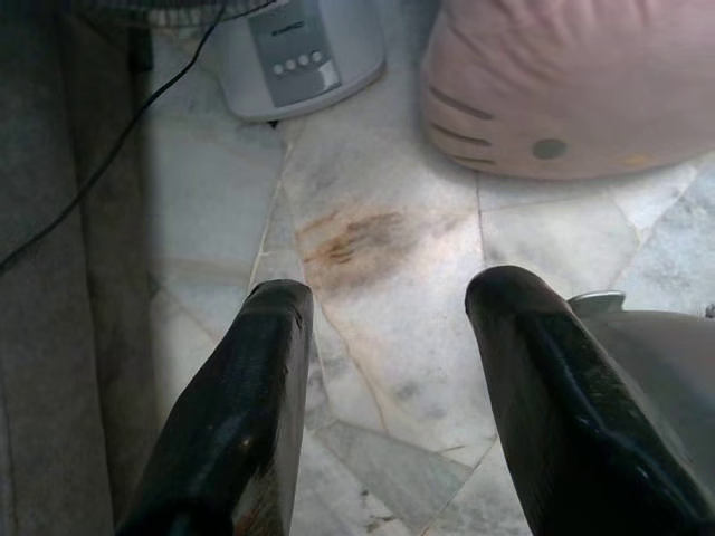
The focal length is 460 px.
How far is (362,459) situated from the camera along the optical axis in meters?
0.68

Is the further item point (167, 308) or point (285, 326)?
point (167, 308)

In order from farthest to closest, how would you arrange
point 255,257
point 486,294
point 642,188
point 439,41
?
point 255,257 > point 642,188 > point 439,41 > point 486,294

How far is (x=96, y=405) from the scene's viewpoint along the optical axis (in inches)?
16.50

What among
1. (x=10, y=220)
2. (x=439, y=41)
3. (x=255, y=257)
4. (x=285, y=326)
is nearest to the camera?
(x=285, y=326)

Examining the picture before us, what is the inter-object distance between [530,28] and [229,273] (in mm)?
538

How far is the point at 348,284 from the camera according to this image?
0.68m

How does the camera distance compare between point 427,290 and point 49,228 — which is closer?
point 49,228

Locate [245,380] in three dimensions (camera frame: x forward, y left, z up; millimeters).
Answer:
(61, 16, -15)

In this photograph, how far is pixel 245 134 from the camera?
28.14 inches

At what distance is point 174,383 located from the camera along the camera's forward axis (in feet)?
2.41

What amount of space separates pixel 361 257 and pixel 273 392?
24.34 inches

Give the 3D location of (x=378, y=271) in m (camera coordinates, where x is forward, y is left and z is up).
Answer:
(0.673, -0.026, -0.009)

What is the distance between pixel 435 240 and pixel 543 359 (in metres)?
0.60

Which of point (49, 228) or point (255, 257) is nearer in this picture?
point (49, 228)

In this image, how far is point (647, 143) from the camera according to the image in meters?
0.47

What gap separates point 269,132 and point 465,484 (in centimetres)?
60.4

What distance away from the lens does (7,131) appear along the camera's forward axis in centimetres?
33.7

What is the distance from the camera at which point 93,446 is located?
1.324 feet

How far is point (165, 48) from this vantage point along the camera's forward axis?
652 millimetres

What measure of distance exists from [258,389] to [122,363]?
0.57 metres

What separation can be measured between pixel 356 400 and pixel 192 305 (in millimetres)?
305

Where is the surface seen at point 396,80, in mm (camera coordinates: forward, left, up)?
(667, -52, 274)
